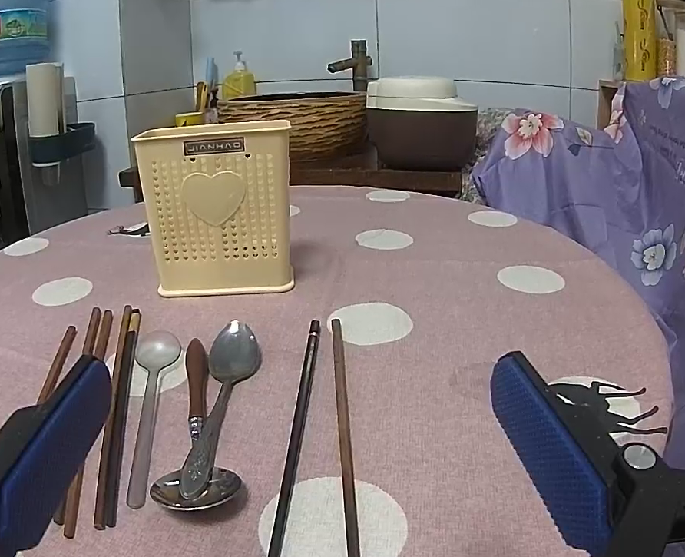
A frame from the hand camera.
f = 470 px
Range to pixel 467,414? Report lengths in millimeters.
289 mm or so.

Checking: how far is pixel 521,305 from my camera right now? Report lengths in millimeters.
416 mm or so.

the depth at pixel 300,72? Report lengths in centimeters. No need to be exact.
Approximately 133 cm.

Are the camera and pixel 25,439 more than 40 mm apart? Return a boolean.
True

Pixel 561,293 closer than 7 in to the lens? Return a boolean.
False

